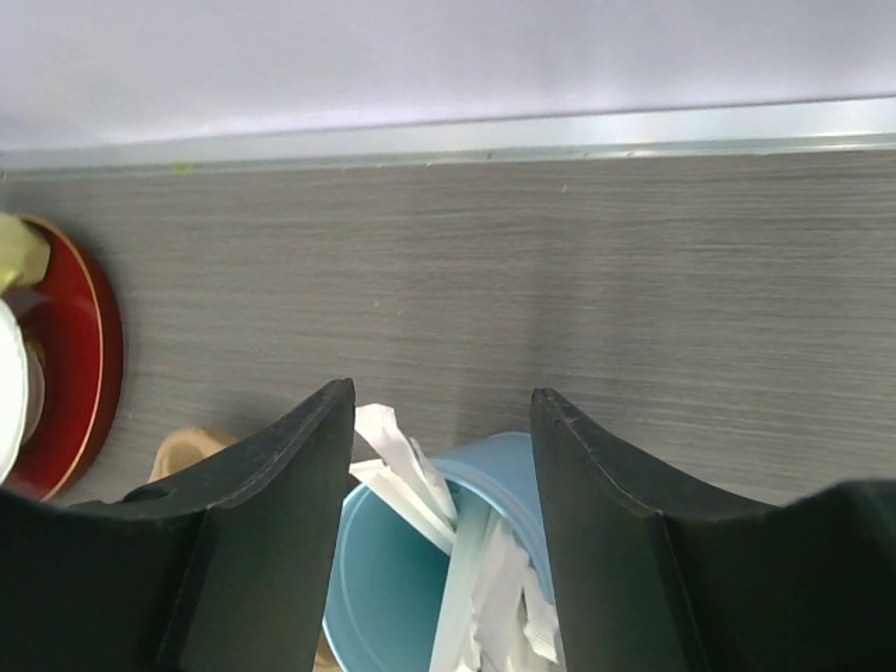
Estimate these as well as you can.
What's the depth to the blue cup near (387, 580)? 271mm from the camera.
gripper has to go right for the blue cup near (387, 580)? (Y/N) N
